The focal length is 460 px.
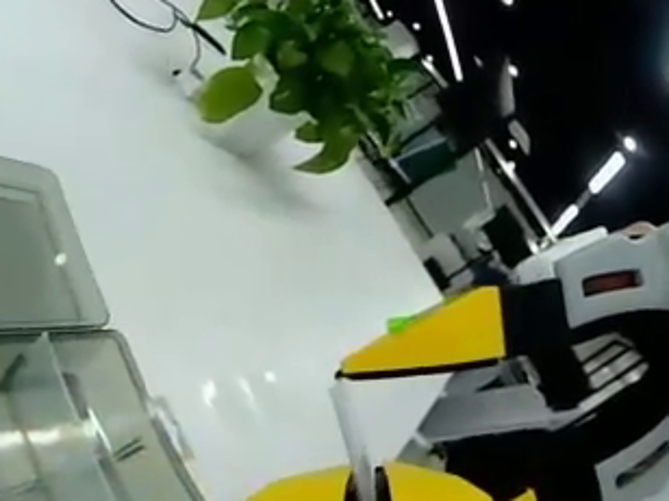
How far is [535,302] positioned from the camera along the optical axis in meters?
0.121

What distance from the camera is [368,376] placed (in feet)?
0.398

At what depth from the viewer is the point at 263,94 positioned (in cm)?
58.6

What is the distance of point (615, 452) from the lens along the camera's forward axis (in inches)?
4.49

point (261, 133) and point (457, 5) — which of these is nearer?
point (261, 133)

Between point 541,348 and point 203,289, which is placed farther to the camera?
point 203,289

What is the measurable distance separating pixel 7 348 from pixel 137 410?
73mm

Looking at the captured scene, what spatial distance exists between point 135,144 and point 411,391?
22.26 inches

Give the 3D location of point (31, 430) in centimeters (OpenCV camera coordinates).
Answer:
(-14.9, 8.6, 17.5)

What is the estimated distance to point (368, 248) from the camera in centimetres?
110.0

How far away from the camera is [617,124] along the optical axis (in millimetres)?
3637

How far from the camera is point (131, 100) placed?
46.2cm

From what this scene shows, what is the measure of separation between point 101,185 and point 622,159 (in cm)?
470.5

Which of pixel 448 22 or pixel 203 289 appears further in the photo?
pixel 448 22

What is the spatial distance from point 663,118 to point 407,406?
374.8 cm

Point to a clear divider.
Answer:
(355, 430)

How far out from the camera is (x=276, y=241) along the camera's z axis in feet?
1.996

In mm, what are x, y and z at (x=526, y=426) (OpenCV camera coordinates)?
(526, 486, 1116)
